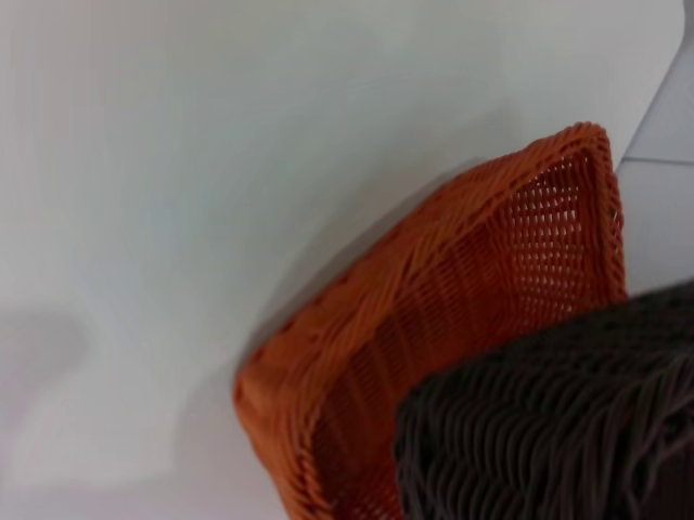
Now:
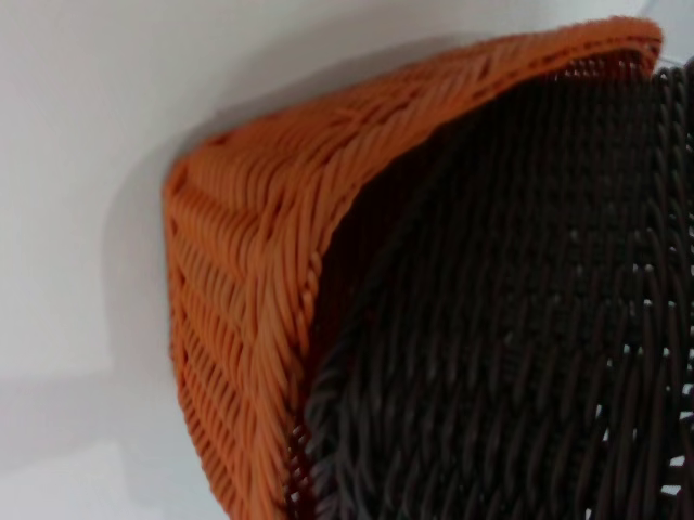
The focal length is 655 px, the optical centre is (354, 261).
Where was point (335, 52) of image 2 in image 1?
[321, 268]
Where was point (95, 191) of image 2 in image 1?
[158, 422]
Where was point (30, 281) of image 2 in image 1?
[124, 495]
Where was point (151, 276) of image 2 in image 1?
[213, 469]
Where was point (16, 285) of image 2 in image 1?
[115, 500]
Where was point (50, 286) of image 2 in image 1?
[139, 495]
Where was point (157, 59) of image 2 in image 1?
[182, 324]
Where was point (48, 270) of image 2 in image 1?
[135, 484]
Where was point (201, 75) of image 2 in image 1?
[216, 322]
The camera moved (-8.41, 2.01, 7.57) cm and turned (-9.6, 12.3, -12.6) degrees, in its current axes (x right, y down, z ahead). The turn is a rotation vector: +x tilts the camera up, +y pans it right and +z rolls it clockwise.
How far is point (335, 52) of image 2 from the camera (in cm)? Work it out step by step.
Match in image 1: (321, 268)
Lens distortion: small
Corrected for the turn = (321, 268) rotated by (9.6, -12.3, 12.6) degrees = (187, 132)
Shift in x = 187 - 335 = -148 px
Pixels from centre = 187 - 354 = -167 px
Depth = (focal length · move right - pixels from centre · move ahead) / shift = (655 · (-8.41) - (-167) · 7.57) / (-148) = (-5508.55 - (-1264.19)) / (-148) = -4244.36 / (-148) = 28.7 cm
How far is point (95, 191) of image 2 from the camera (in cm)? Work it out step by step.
Match in image 1: (158, 422)
Lens distortion: small
Corrected for the turn = (158, 422) rotated by (9.6, -12.3, 12.6) degrees = (-23, 254)
Shift in x = -23 - 95 = -118 px
Pixels from centre = -23 - 354 = -377 px
Depth = (focal length · move right - pixels from centre · move ahead) / shift = (655 · (-8.41) - (-377) · 7.57) / (-118) = (-5508.55 - (-2853.89)) / (-118) = -2654.66 / (-118) = 22.5 cm
